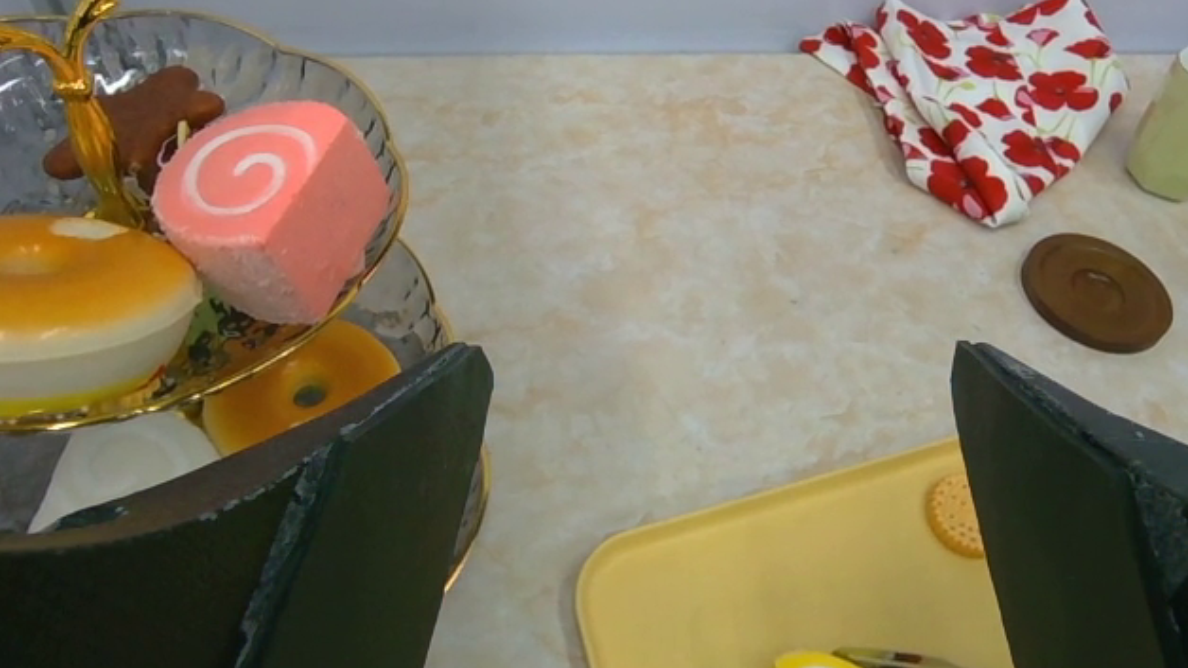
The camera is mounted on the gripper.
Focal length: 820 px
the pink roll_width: 56 mm
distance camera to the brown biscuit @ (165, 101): 249 mm
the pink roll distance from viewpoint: 214 mm
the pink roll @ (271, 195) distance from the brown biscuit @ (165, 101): 70 mm
